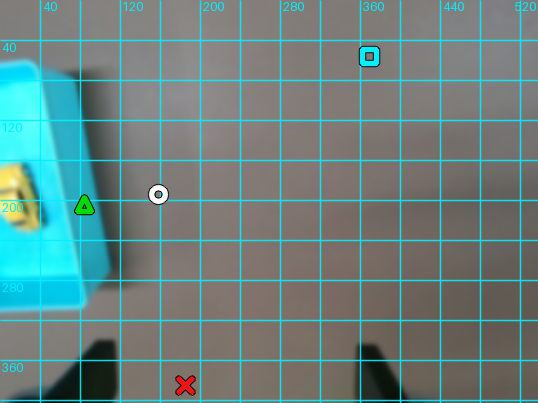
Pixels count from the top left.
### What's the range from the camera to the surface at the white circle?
approximately 0.604 metres

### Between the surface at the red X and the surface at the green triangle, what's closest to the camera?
the surface at the green triangle

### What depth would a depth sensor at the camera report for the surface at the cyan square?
approximately 0.544 metres

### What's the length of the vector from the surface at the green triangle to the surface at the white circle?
approximately 0.104 metres

